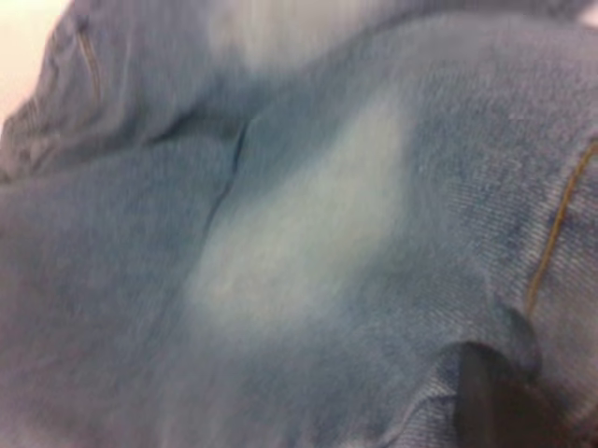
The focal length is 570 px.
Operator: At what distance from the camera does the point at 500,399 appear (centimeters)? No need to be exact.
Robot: approx. 10 cm
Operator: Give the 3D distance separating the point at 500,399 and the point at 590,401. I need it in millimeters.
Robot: approx. 18 mm
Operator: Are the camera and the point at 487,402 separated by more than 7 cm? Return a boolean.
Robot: true
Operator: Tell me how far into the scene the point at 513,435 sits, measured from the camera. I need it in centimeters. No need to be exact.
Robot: approx. 9 cm
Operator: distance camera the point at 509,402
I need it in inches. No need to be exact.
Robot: approx. 4 in
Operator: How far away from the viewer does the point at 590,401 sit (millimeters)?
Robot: approx. 102 mm
